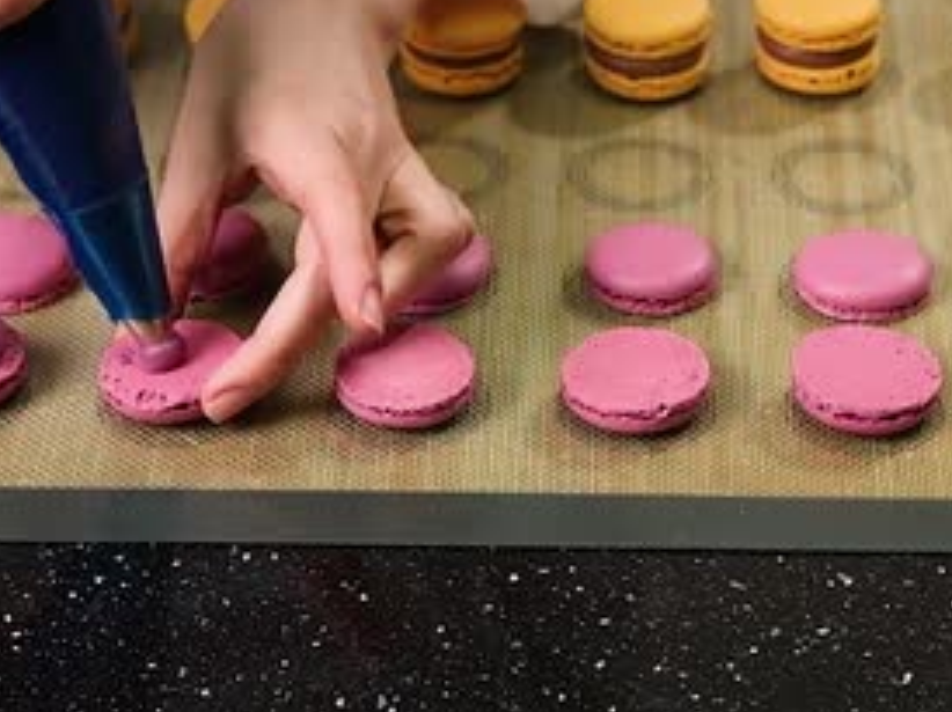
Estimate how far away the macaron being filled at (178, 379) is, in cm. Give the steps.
Opposite edges: (104, 351), (236, 350)
Actual span ~ 3.9 cm
Span in pixels = sqrt((236 - 104)**2 + (351 - 350)**2) = 132 px
Focal length ~ 2590 px
Depth = focal length * actual span / span in pixels = 2590 * 3.9 / 132 = 76.5 cm
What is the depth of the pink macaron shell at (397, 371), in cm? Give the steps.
Opposite edges: (334, 377), (477, 377)
Actual span ~ 4.2 cm
Span in pixels = 477 - 334 = 143 px
Depth = focal length * actual span / span in pixels = 2590 * 4.2 / 143 = 76.1 cm
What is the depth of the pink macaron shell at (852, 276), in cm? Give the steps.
Opposite edges: (789, 275), (933, 275)
Actual span ~ 4.5 cm
Span in pixels = 933 - 789 = 144 px
Depth = focal length * actual span / span in pixels = 2590 * 4.5 / 144 = 80.9 cm
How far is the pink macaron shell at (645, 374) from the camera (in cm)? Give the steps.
Opposite edges: (559, 377), (712, 377)
Actual span ~ 4.5 cm
Span in pixels = 712 - 559 = 153 px
Depth = focal length * actual span / span in pixels = 2590 * 4.5 / 153 = 76.2 cm
